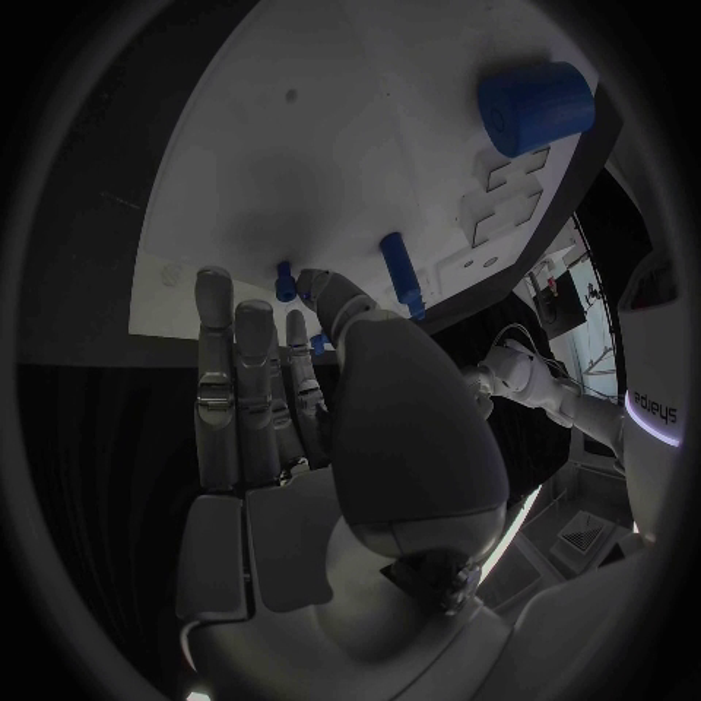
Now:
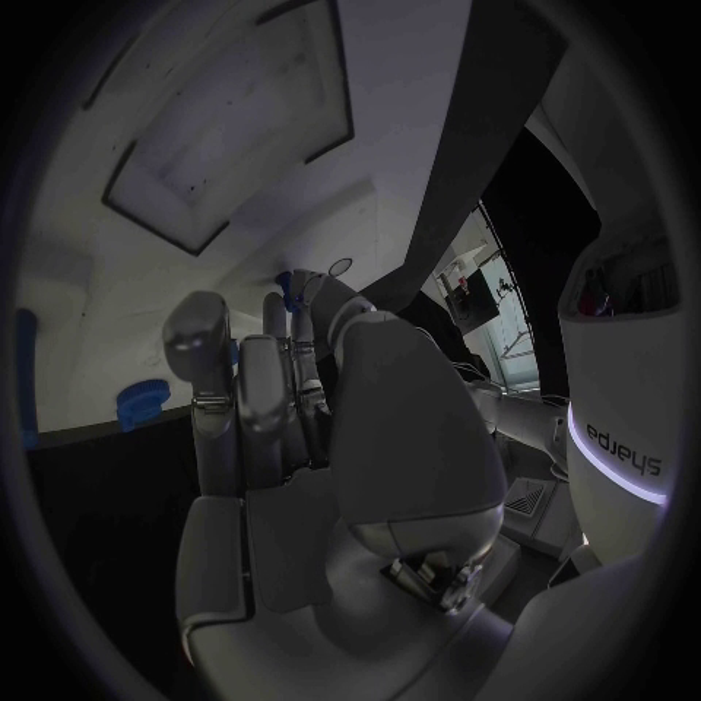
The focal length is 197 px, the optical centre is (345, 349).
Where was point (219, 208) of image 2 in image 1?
[488, 236]
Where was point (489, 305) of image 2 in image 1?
[577, 311]
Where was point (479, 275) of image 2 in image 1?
[568, 277]
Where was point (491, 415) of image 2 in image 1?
[570, 410]
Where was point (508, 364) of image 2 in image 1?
[592, 380]
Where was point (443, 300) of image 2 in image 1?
[531, 300]
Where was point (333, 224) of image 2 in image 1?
[500, 242]
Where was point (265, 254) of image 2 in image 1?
[470, 251]
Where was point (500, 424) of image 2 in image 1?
[576, 419]
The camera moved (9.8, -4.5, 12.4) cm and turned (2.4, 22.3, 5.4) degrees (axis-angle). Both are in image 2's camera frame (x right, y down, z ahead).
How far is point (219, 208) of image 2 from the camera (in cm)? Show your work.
Same point in image 1: (488, 236)
Lens distortion: too large to triangulate
Depth by eye ~ 5.1 cm
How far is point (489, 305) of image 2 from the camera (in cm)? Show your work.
Same point in image 1: (577, 311)
Lens distortion: too large to triangulate
Depth by eye ~ 132.1 cm
